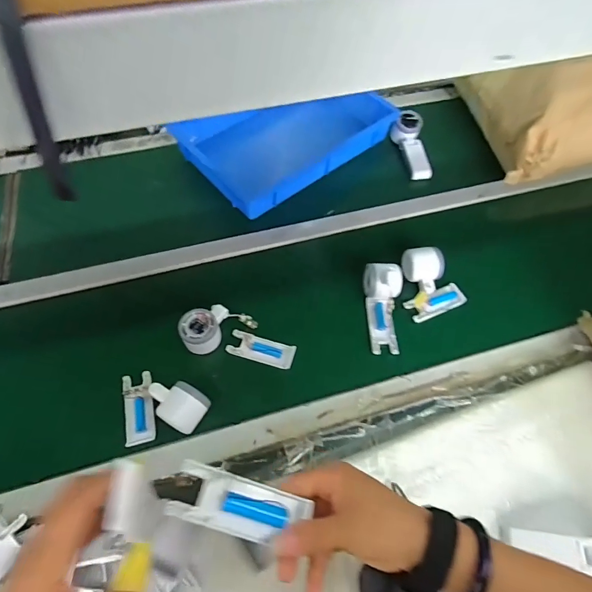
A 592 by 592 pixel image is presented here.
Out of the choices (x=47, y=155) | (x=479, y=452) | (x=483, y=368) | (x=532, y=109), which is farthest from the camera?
(x=532, y=109)

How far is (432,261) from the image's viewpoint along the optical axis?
2.181 ft

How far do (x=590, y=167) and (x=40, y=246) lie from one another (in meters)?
1.091

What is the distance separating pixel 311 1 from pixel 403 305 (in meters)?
0.570

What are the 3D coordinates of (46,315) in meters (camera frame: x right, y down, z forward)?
(-0.416, 0.032, 0.649)

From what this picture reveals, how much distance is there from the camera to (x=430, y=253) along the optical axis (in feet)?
2.175

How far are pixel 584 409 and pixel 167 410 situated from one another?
0.607 meters

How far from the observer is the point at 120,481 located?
0.234 m

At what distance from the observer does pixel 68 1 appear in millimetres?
116

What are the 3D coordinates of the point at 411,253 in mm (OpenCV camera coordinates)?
(200, -73, 674)

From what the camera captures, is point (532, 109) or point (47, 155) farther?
point (532, 109)

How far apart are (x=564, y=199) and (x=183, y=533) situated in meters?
0.964

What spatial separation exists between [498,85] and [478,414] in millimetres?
678

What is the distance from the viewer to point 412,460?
0.547 meters

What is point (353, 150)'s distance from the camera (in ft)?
2.772

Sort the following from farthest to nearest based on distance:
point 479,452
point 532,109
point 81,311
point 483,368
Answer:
point 532,109 → point 81,311 → point 483,368 → point 479,452

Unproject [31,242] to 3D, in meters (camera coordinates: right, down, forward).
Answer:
(-0.487, -0.098, 0.716)

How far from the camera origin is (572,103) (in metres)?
0.734

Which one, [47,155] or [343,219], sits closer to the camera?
[47,155]

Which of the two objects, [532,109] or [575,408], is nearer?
[575,408]

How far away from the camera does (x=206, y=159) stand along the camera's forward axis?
2.697ft

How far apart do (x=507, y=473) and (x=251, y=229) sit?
580 millimetres

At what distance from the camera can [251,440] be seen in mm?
552
